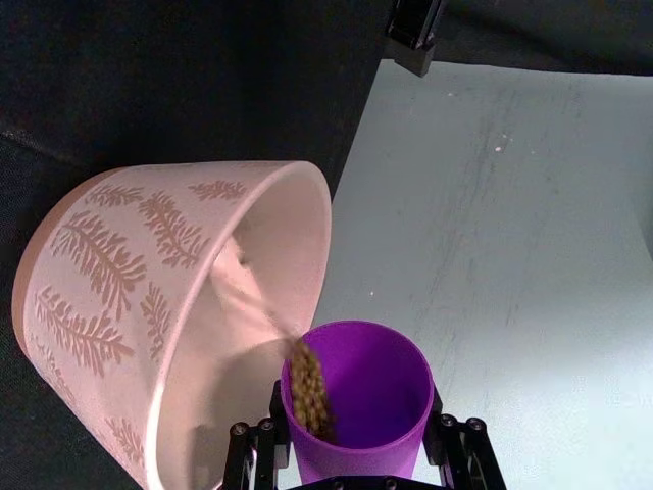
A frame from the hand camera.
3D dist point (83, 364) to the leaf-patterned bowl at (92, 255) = 0.031 m
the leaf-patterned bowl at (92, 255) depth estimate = 0.118 m
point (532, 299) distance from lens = 0.674 m
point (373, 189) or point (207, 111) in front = Point (207, 111)
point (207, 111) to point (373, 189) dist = 0.578 m
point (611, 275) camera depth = 0.656 m
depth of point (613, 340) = 0.640 m
